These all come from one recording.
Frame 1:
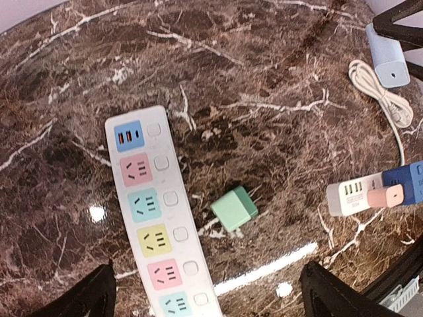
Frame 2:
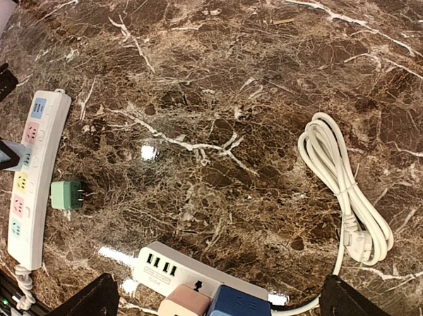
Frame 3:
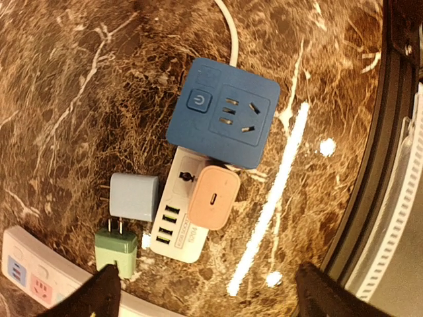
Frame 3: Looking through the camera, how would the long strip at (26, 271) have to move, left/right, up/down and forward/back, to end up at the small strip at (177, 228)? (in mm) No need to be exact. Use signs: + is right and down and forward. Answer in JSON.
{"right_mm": 196, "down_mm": -76, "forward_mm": 2}
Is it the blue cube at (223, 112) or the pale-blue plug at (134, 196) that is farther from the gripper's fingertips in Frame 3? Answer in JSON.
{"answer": "pale-blue plug"}
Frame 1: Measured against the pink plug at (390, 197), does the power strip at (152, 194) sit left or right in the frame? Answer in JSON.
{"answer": "left"}
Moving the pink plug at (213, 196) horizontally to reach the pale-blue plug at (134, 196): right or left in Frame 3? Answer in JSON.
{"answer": "left"}
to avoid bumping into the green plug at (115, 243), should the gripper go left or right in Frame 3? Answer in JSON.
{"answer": "right"}
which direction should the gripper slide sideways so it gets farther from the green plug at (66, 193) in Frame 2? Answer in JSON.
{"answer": "right"}
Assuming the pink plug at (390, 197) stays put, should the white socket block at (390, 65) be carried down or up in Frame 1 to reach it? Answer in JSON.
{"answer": "down"}
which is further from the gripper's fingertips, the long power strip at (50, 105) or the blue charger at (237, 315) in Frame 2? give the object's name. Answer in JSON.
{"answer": "long power strip"}
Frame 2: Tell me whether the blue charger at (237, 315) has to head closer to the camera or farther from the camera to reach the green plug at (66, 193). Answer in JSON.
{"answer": "farther"}
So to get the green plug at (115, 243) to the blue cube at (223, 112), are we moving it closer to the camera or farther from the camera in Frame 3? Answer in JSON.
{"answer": "closer"}
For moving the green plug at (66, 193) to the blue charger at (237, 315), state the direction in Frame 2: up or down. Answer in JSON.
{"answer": "down"}
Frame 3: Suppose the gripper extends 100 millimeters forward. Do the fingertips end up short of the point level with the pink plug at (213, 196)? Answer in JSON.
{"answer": false}
